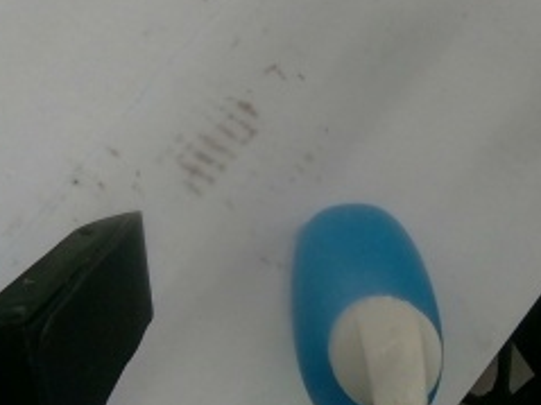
Before I do anything, I need to know how wide the white cap near (385,342) is. -> approximately 3.3 cm
